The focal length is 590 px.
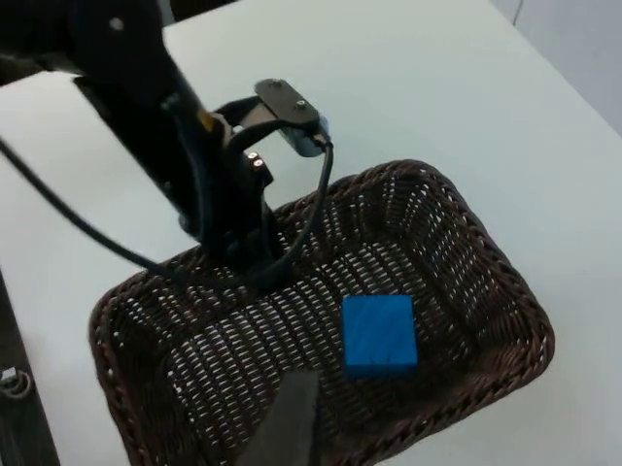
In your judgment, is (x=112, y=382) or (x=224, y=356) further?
(x=224, y=356)

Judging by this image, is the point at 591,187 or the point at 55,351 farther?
the point at 591,187

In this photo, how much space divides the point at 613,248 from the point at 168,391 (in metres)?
0.486

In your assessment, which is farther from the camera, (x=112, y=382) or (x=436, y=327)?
(x=436, y=327)

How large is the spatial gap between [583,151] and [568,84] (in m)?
0.104

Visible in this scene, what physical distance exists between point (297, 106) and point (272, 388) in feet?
0.862

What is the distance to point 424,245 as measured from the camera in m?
0.572

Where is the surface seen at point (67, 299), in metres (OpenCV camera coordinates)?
(-0.248, 0.051, 0.612)

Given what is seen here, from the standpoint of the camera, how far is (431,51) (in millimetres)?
778

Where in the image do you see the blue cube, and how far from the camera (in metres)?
(379, 335), 0.451 metres

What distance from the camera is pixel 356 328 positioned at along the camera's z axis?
455 millimetres

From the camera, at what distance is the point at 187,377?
21.22 inches

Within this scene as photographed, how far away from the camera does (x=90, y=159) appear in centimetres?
69.5

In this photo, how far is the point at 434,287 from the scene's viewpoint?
0.573 metres

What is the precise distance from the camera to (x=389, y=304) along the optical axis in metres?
0.461

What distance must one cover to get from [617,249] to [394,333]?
0.338 metres

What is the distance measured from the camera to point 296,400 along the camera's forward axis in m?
0.099

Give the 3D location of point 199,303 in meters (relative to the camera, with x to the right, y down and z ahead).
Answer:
(-0.099, 0.049, 0.535)

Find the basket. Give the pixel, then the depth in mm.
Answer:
(530, 325), 441 mm
